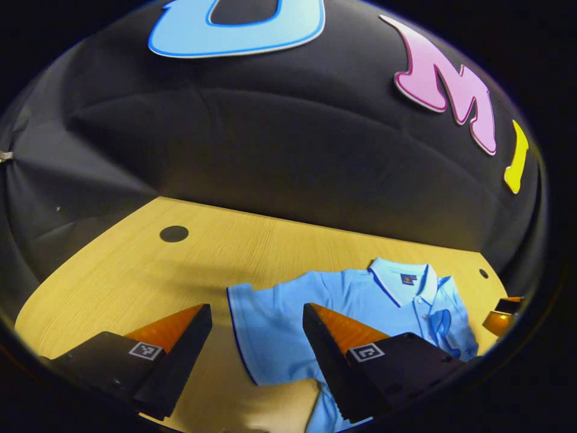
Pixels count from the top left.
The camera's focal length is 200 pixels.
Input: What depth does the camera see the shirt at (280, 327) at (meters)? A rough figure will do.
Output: 0.18
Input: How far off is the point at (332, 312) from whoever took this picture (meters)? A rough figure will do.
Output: 0.13
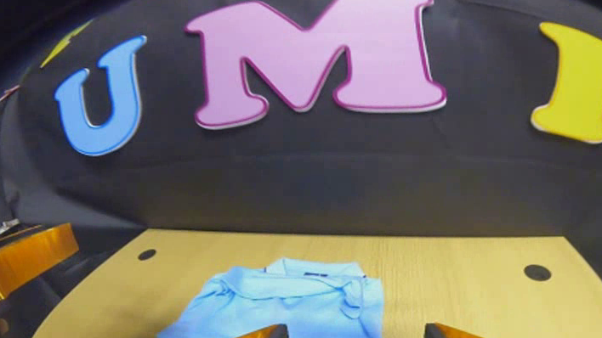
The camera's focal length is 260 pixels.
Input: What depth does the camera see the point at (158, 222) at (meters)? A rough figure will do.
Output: 0.67
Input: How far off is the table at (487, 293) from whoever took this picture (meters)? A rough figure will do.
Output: 0.29
